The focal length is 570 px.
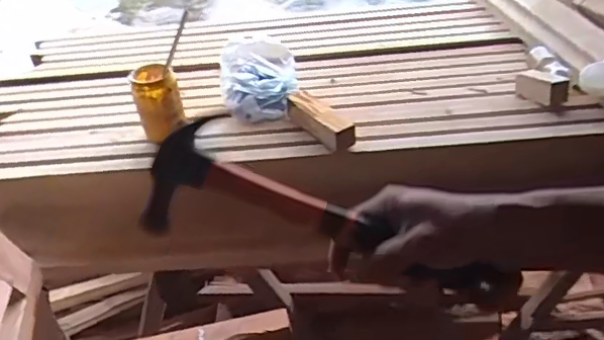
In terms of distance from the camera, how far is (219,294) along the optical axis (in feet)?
5.050

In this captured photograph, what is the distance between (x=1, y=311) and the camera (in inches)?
36.43

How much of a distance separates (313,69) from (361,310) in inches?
26.47

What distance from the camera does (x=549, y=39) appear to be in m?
1.292

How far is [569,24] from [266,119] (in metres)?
0.843

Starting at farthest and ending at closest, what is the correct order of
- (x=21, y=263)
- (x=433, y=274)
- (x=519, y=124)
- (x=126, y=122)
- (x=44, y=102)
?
(x=44, y=102)
(x=126, y=122)
(x=519, y=124)
(x=21, y=263)
(x=433, y=274)

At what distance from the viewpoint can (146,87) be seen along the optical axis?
3.689 feet

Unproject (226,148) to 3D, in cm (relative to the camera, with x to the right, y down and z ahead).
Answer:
(-15.4, -4.4, 116.5)

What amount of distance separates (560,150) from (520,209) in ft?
2.240

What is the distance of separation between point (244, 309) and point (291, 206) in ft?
3.610

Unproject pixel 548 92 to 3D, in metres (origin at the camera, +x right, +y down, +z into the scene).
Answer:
(0.489, -0.153, 1.126)

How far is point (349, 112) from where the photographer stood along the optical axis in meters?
1.223

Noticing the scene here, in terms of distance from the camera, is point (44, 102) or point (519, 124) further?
point (44, 102)

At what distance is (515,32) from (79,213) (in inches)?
43.35

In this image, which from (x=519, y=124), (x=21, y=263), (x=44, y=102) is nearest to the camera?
(x=21, y=263)

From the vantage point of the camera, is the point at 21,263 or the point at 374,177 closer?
the point at 21,263

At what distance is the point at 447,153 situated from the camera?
1.098m

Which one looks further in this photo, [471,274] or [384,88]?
[384,88]

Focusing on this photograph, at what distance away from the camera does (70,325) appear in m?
1.735

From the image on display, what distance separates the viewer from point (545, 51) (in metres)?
1.260

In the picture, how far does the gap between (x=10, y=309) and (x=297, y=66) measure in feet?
2.557

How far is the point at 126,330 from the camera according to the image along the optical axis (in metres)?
1.656

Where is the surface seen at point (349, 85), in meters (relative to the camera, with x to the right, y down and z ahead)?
(0.111, -0.195, 1.315)
